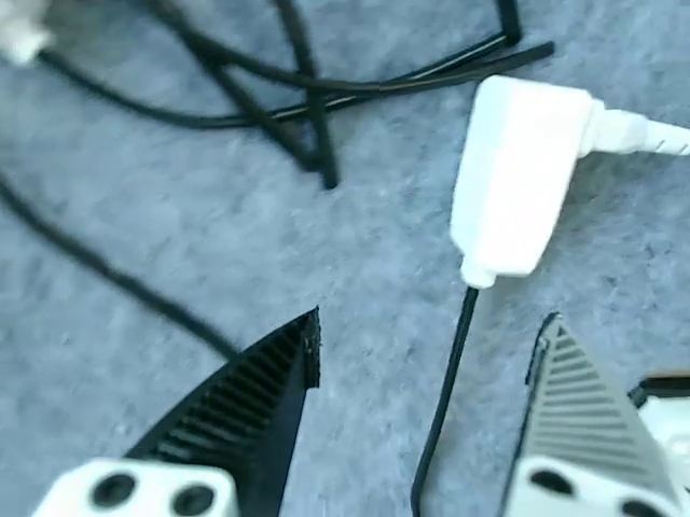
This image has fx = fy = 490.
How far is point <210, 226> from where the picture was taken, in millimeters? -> 158 mm
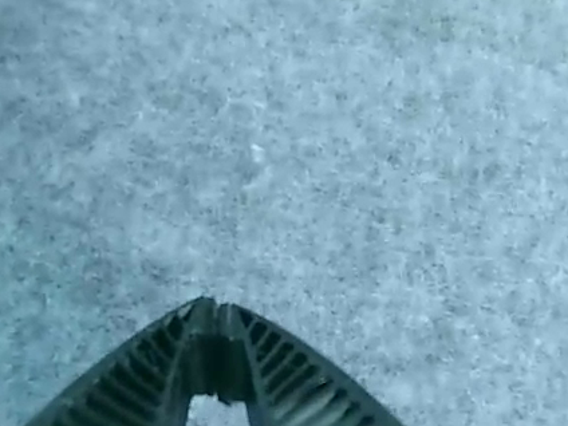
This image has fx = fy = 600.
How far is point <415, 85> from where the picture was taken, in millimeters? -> 166 mm
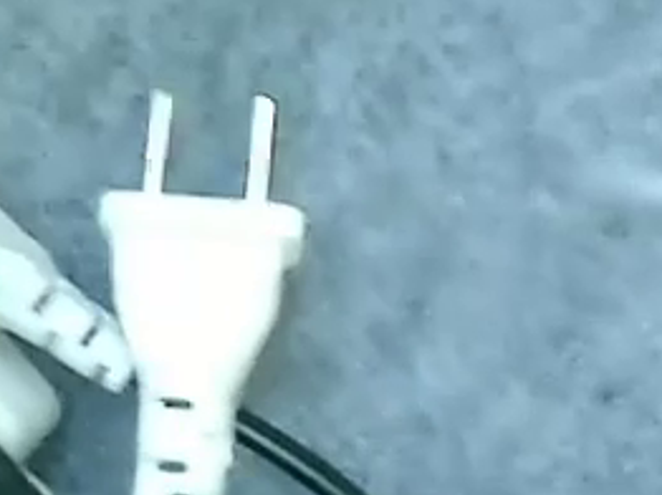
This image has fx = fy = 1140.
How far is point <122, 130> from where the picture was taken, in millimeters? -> 150 mm
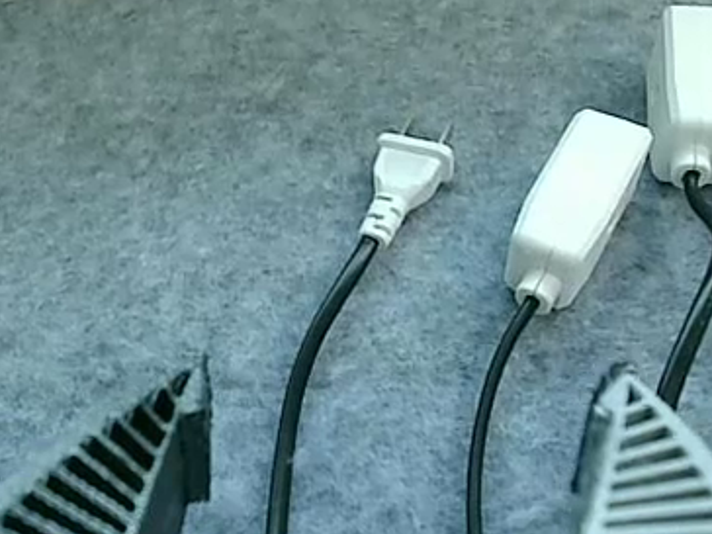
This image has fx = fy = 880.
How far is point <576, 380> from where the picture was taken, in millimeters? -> 229 mm
